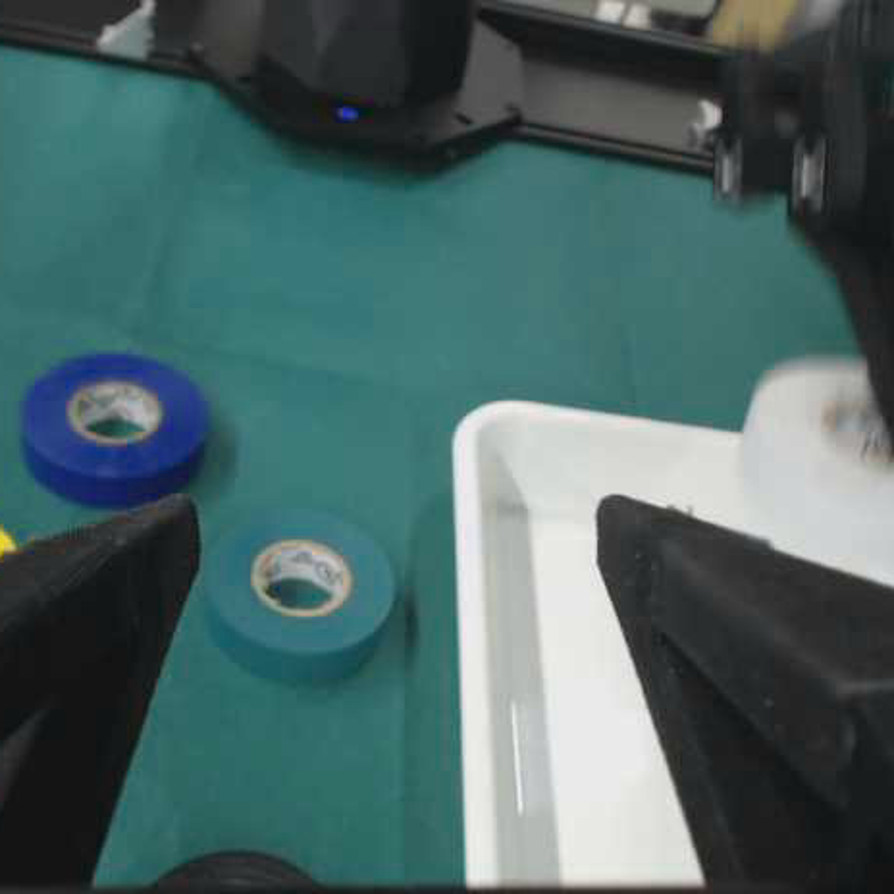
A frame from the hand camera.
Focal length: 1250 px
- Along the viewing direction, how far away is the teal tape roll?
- Around 47.6 centimetres.
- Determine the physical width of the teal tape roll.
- Around 6.7 centimetres.
